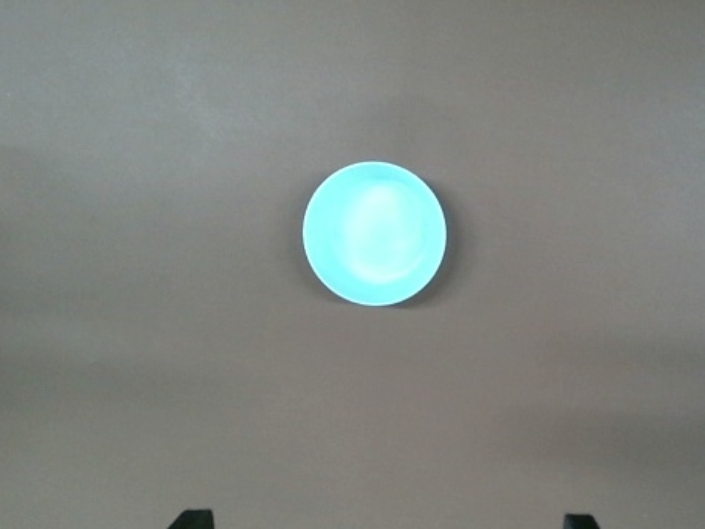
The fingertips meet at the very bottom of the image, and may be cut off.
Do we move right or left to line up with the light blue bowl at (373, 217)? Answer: left
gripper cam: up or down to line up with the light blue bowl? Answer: up
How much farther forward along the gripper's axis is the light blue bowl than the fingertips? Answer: 0.378 metres
